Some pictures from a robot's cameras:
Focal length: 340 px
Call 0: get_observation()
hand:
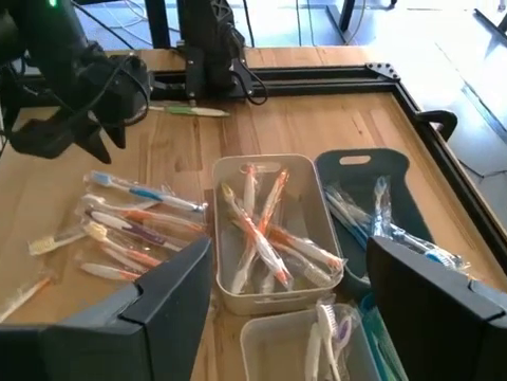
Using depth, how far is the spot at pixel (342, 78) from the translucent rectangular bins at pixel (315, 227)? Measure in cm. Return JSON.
{"answer_cm": 42.7}

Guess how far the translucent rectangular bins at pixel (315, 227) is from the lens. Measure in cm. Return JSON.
{"answer_cm": 44.6}

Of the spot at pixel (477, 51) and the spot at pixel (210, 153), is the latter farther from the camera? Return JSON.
{"answer": false}

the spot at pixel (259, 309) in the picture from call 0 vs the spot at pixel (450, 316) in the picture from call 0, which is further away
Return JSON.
{"answer": "spot at pixel (259, 309) in the picture from call 0"}

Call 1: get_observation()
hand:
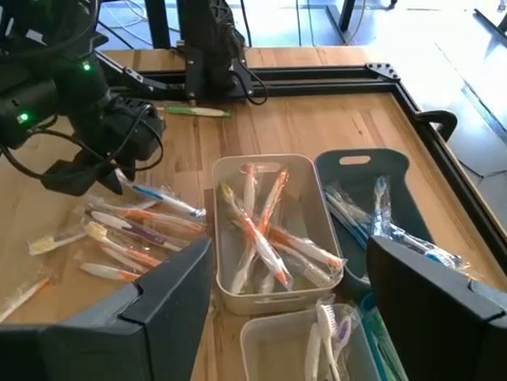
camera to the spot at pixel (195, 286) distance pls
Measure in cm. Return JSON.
{"answer_cm": 8.5}

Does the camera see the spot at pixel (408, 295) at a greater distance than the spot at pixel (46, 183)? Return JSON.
{"answer": false}

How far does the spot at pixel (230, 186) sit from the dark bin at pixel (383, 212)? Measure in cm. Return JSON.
{"answer_cm": 20.9}

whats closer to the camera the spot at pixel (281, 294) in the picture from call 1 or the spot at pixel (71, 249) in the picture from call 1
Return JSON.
{"answer": "spot at pixel (281, 294) in the picture from call 1"}

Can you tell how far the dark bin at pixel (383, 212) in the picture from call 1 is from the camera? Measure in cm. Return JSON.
{"answer_cm": 45.0}

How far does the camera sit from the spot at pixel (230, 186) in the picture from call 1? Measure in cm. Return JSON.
{"answer_cm": 48.1}

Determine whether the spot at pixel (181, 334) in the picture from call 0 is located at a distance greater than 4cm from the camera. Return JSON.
{"answer": true}

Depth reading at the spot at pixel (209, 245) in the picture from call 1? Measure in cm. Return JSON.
{"answer_cm": 9.8}

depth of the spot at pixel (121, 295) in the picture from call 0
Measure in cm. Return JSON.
{"answer_cm": 6.8}

